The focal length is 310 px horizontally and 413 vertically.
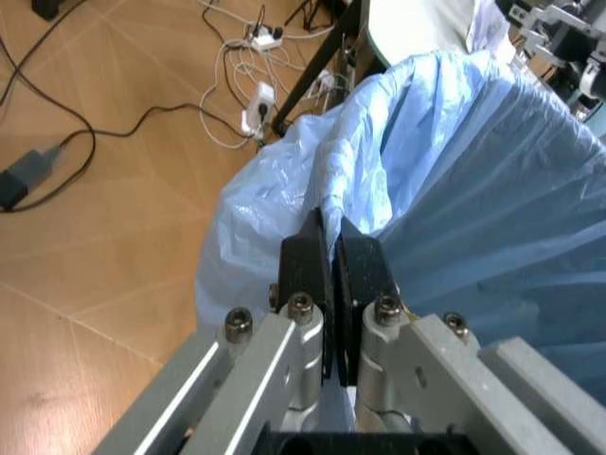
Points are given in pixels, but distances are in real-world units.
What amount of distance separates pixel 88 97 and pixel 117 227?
37.0 centimetres

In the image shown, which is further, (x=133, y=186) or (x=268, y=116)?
(x=268, y=116)

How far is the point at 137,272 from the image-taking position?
83.5 centimetres

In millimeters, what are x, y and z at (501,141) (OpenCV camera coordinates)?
(134, -44, 201)

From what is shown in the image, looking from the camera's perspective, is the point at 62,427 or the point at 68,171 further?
the point at 68,171

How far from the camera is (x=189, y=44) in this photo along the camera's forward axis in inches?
52.16

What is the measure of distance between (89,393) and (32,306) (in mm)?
199

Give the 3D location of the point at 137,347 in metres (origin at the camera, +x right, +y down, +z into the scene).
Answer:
(-0.409, 0.220, 0.762)

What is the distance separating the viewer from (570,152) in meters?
0.189

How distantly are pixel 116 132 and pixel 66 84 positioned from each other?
0.179 metres

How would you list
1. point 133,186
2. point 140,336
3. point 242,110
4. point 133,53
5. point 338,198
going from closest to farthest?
point 338,198
point 140,336
point 133,186
point 133,53
point 242,110

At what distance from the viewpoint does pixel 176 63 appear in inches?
48.69

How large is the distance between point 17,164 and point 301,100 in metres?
1.169

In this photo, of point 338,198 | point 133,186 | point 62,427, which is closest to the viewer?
point 338,198

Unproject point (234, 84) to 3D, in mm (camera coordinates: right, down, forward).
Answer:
(-299, -495, 1376)

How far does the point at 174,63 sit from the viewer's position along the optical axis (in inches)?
48.43

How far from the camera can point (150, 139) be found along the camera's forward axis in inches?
40.33

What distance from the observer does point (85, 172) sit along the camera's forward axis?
0.867 m

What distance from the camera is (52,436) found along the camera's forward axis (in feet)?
2.016

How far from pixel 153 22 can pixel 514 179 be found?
144.2 centimetres

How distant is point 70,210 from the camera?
0.805m

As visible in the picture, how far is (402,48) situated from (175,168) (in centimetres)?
90.3

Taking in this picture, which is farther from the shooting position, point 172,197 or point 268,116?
point 268,116
